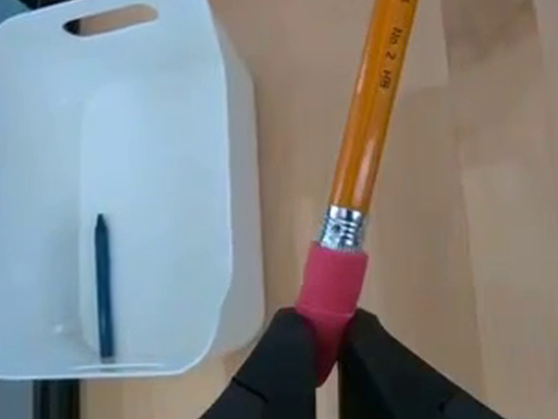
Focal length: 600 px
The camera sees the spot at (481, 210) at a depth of 312 mm.
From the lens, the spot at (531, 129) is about 312 mm away.
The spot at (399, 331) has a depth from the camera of 313 mm.
